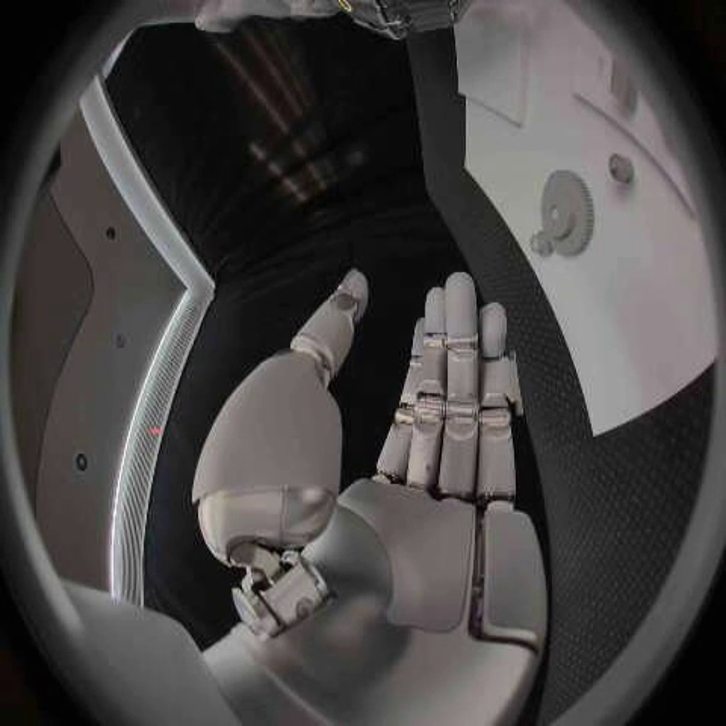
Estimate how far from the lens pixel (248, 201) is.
41.6 in
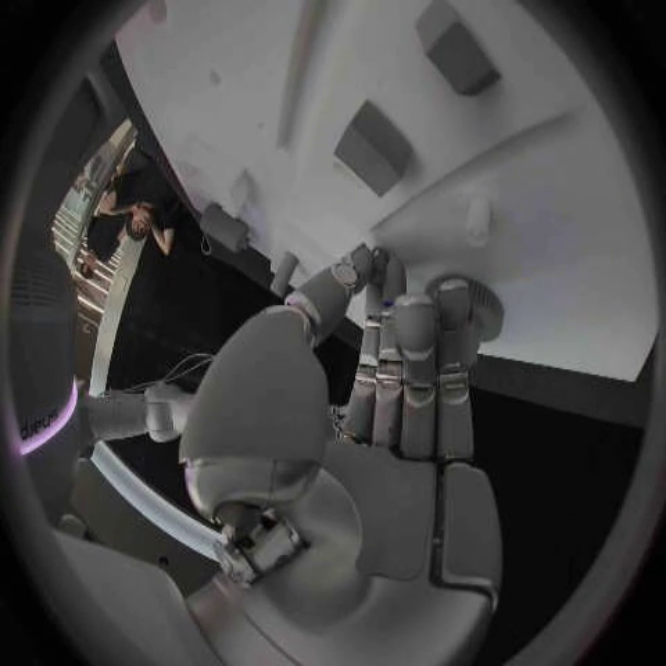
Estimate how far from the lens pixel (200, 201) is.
8.1 in
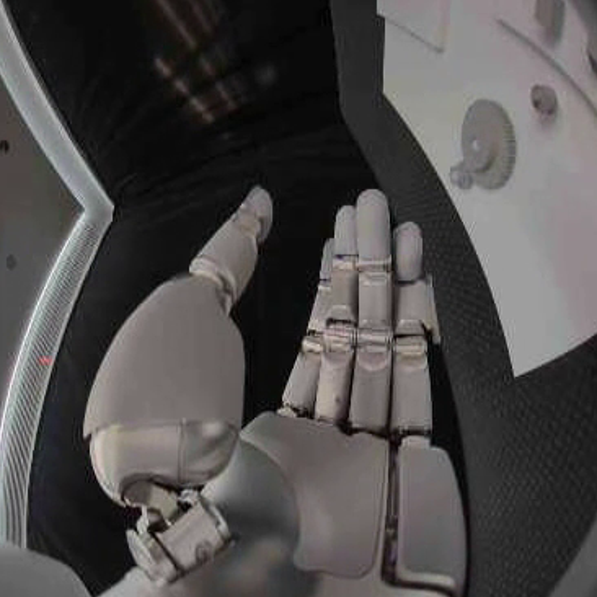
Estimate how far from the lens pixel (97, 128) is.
35.8 in
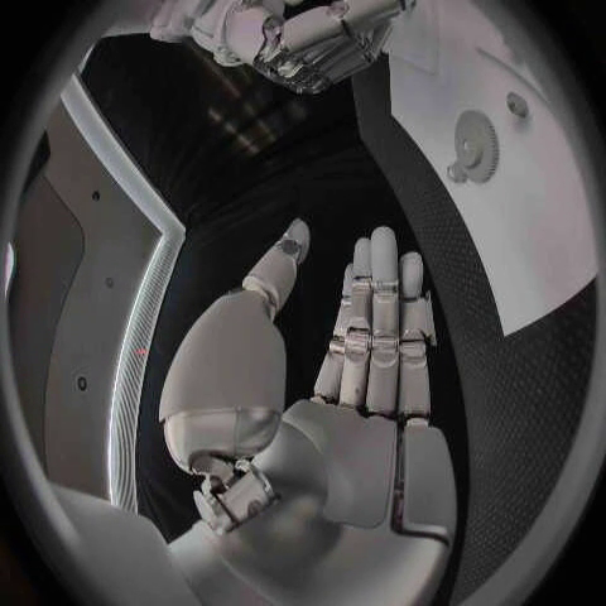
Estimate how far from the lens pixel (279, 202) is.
39.9 in
